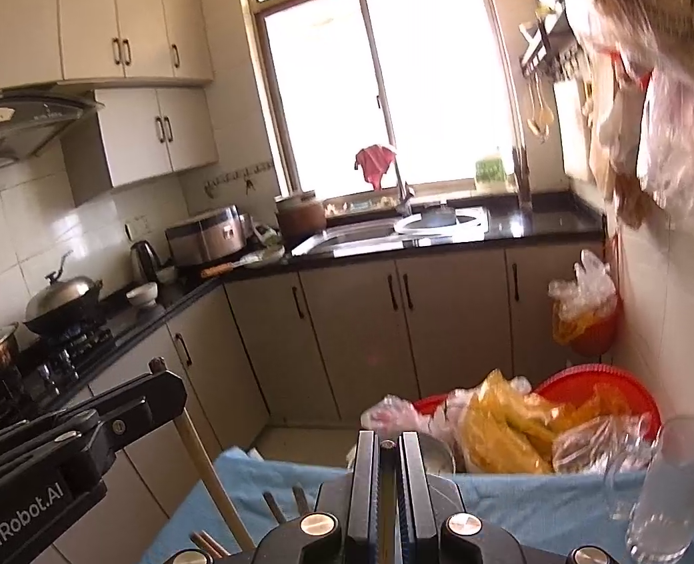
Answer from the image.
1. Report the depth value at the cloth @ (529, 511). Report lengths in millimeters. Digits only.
385
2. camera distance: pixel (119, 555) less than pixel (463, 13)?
yes
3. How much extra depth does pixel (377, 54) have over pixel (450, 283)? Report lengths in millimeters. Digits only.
385
